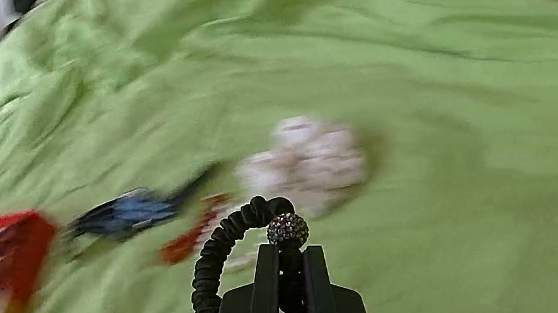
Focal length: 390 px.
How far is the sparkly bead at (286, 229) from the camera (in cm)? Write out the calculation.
True size ~ 1.3 cm
Opposite edges: (267, 231), (309, 228)
Size in pixels = sqrt((309 - 267)**2 + (231 - 228)**2) = 42 px
Depth = focal length * true size / size in pixels = 390 * 1.3 / 42 = 12.1 cm
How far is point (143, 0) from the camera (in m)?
0.518
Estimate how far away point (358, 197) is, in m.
0.276
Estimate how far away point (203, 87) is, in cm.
46.8
